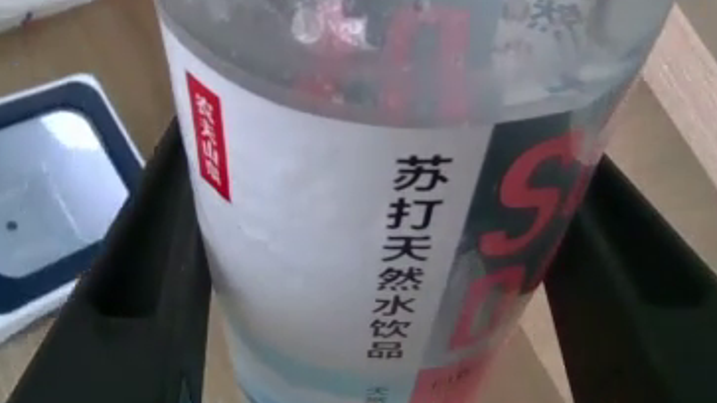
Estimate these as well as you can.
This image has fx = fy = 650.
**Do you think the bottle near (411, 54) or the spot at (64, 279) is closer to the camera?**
The bottle near (411, 54) is the nearer one.

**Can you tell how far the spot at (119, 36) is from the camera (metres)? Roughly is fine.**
It's roughly 0.41 metres from the lens.

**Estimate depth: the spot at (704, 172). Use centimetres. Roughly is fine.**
About 27 centimetres from the camera.

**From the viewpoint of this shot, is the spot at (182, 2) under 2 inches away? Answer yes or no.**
No

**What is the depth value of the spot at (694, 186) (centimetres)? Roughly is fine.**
That's 28 centimetres.

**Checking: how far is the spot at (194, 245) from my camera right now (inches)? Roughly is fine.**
About 4 inches from the camera.

